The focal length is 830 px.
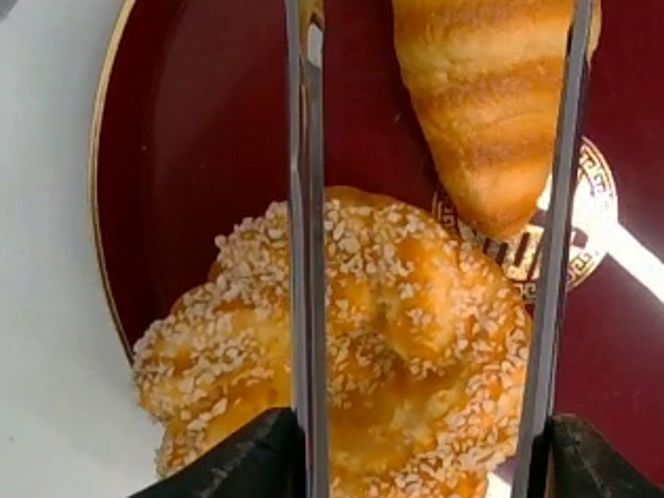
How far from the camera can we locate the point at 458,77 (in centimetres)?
26.0

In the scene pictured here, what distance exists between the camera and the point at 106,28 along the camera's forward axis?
0.997 feet

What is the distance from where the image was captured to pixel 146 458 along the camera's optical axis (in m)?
0.332

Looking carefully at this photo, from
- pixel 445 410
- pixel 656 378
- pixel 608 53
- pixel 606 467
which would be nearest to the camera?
pixel 606 467

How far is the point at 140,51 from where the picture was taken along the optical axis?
28.9 centimetres

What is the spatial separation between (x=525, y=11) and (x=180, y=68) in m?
0.121

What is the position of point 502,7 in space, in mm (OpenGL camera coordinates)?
(51, 72, -250)

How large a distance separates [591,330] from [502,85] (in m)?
0.111

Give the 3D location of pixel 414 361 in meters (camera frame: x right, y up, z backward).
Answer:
(0.024, -0.033, -0.242)

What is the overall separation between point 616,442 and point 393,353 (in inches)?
4.79

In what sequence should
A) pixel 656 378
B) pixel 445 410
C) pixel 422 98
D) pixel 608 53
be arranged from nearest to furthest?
1. pixel 445 410
2. pixel 422 98
3. pixel 608 53
4. pixel 656 378

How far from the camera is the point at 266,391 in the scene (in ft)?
0.825

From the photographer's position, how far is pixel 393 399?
0.828 feet

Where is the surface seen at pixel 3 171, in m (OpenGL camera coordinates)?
(-0.114, 0.026, -0.314)

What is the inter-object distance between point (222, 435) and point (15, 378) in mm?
120

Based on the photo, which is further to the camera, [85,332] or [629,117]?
[85,332]

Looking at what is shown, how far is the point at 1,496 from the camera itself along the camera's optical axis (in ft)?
1.103

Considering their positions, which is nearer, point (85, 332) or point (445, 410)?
point (445, 410)

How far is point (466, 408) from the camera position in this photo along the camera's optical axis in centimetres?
23.1

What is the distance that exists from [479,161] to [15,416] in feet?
0.660

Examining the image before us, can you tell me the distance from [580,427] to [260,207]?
199 mm

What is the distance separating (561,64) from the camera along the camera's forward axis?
0.855 ft

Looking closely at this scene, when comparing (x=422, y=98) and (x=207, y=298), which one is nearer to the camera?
(x=207, y=298)
